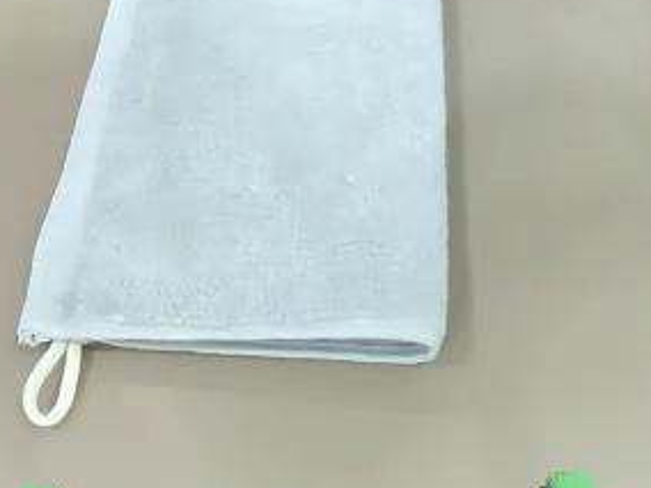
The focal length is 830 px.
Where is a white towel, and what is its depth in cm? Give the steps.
Pixel: (262, 99)
Opposite edges: (74, 127), (445, 108)
Size in the image = sqrt((445 - 74)**2 + (127 - 108)**2) = 371 px
Actual size ~ 17.8 cm
Depth = focal length * actual size / size in the image = 830 * 17.8 / 371 = 39.8 cm
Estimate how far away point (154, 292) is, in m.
0.35
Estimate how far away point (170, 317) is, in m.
0.34
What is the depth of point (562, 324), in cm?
33.4
